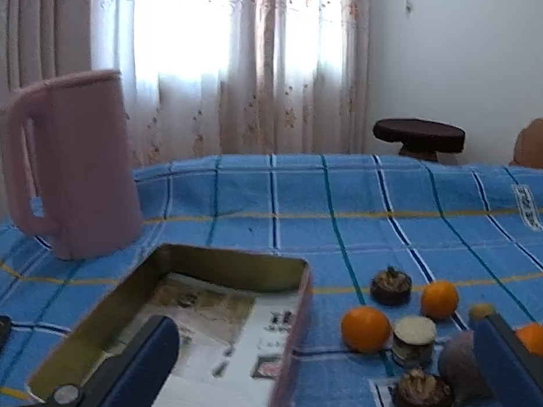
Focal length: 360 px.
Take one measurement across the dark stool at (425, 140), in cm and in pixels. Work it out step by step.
Actual span ~ 59.0 cm
Endpoints: (372, 132), (464, 146)
Span in the image = sqrt((464 - 372)**2 + (146 - 132)**2) = 93 px
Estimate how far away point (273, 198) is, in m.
0.48
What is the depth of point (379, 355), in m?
0.26
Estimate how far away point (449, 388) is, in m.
0.20
